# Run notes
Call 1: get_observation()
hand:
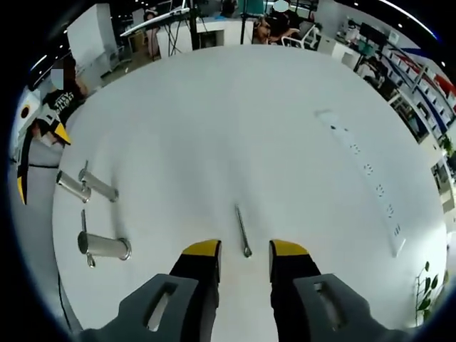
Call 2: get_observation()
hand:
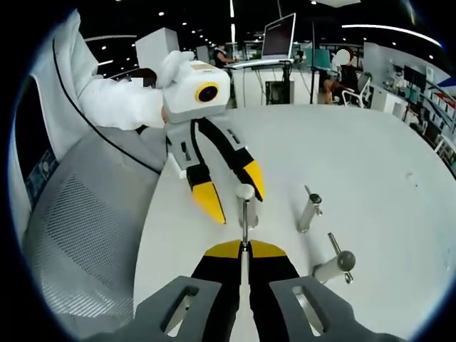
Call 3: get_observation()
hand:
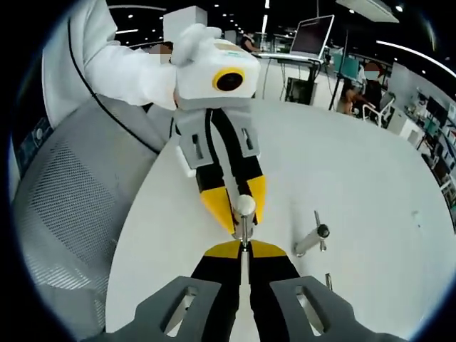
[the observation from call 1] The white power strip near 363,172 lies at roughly 17.9 cm from the camera.
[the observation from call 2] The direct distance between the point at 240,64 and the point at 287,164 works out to 46.2 cm.
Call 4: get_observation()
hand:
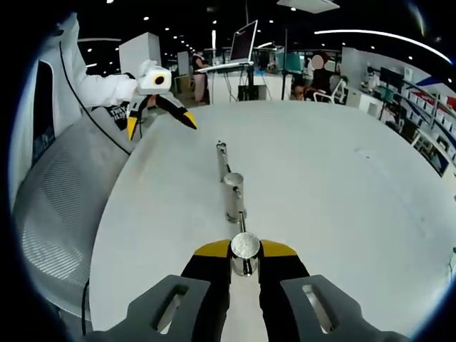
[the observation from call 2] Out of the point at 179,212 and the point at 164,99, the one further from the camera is the point at 179,212.
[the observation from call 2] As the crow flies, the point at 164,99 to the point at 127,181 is 17.8 cm.
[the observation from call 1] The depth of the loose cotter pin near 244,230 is 14.0 cm.
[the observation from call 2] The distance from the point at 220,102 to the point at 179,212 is 16.7 cm.
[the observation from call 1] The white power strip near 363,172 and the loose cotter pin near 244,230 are 20.7 cm apart.
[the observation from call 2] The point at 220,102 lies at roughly 16.5 cm from the camera.
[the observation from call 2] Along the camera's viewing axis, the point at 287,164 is 26.7 cm out.
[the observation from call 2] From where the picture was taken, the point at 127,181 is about 23.1 cm away.
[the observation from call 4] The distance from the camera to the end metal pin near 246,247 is 10.0 cm.
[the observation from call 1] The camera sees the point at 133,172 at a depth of 16.5 cm.
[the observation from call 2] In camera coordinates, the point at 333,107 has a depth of 48.5 cm.
